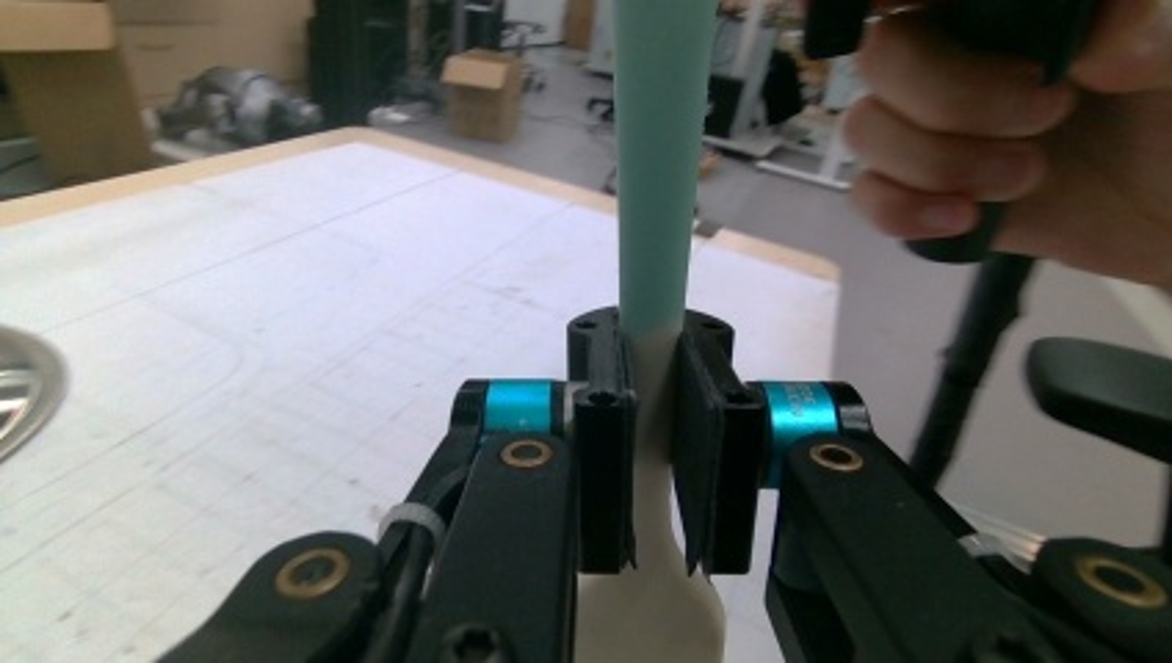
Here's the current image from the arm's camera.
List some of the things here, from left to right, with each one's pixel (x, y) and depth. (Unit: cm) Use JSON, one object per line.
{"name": "silver metal bowl", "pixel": [31, 374], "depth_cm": 26.7}
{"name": "brown cardboard box", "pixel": [62, 64], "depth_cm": 170.4}
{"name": "brown cardboard box", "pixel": [485, 87], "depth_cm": 278.2}

